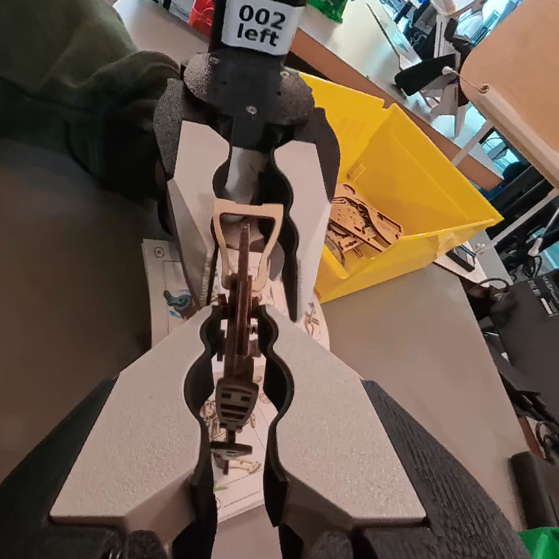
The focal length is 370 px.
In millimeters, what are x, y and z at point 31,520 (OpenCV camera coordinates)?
(-43, 41, 53)

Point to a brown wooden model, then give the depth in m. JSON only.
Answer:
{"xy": [236, 355], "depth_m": 0.120}

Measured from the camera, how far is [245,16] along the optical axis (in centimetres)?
21.3

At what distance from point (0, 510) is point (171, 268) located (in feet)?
0.58

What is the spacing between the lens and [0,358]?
17.3 centimetres

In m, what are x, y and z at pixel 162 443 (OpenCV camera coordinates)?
(-0.025, 0.035, 0.071)

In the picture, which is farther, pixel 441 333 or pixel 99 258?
pixel 441 333

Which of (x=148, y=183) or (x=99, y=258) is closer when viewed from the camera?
(x=99, y=258)

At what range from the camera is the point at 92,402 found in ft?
0.26

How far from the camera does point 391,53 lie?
3.553ft

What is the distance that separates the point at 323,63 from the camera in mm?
688

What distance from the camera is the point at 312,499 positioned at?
62 mm

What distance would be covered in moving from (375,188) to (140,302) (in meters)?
0.43

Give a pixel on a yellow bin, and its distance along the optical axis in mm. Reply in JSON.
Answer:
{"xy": [409, 170], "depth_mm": 547}

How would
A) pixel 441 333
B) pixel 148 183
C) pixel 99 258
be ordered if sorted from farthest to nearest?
pixel 441 333 → pixel 148 183 → pixel 99 258

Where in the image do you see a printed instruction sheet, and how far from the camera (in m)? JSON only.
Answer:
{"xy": [167, 279], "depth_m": 0.220}

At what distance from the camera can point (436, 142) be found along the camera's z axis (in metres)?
0.78

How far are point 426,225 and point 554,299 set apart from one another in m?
0.25

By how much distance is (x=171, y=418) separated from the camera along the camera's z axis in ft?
0.25

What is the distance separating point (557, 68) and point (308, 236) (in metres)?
0.58
